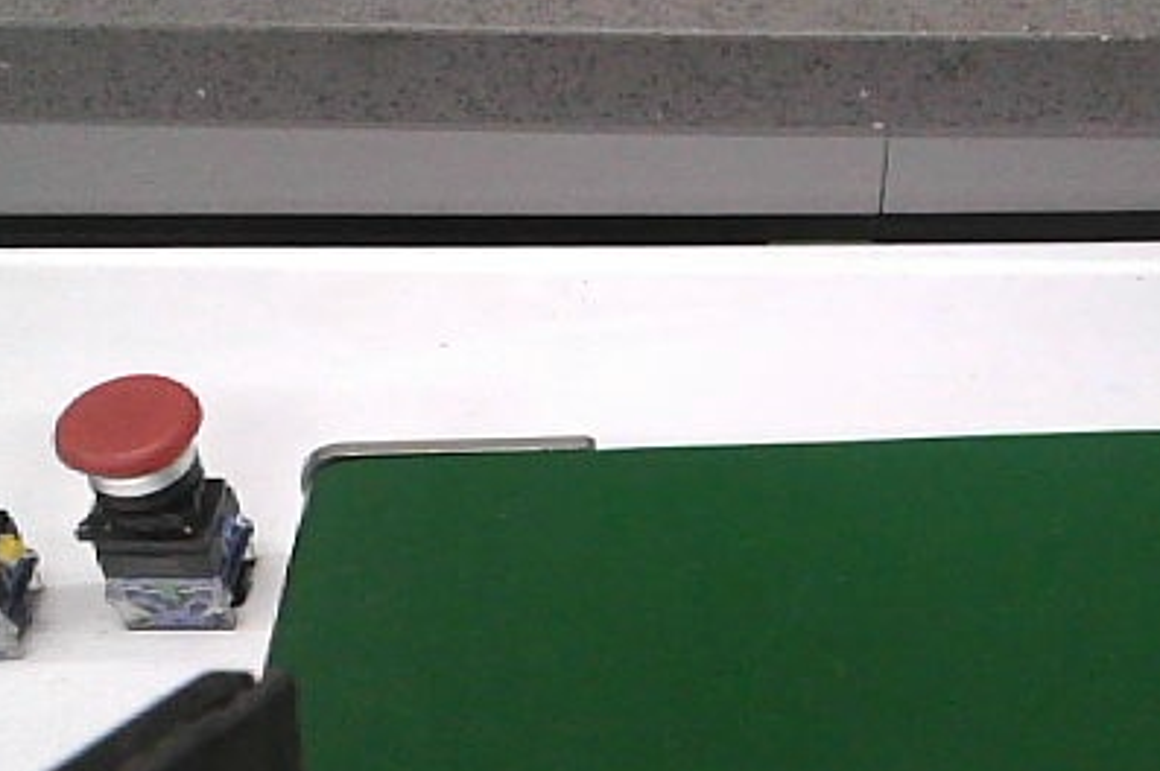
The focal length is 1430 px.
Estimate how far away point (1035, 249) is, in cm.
59.5
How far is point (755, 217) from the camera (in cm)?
59.4
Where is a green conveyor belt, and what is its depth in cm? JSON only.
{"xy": [866, 693], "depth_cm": 34.6}
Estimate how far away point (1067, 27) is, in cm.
53.0
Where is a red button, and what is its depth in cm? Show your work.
Location: (132, 424)
Edges: (56, 426), (197, 426)
Apparent size = 197 - 56 = 141 px
Actual size: about 3.7 cm
Depth = focal length * actual size / apparent size = 1430 * 3.7 / 141 = 37.5 cm
